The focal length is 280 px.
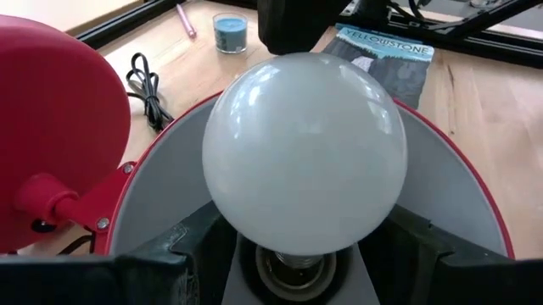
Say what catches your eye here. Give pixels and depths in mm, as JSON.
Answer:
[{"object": "lightbulb", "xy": [303, 152], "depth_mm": 66}]

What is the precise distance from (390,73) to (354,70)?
284mm

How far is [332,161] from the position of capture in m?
0.066

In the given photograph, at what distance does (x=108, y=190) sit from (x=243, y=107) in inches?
4.98

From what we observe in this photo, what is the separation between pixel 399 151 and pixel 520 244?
0.212m

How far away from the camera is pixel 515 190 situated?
23.2 centimetres

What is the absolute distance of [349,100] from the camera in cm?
6.8

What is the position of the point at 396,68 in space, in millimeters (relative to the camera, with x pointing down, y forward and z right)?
(-104, 329, 148)

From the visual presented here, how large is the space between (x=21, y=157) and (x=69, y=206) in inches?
1.51

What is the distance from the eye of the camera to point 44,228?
177mm

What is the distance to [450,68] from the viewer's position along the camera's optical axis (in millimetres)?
350

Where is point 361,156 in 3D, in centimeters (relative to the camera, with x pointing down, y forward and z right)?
(0.0, 6.6, 2.1)

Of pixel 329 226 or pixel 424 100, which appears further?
pixel 424 100

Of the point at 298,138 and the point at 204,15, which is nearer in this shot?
the point at 298,138

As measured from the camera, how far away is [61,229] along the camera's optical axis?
0.198 metres

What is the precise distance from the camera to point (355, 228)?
6.7cm

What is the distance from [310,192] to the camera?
0.067 meters
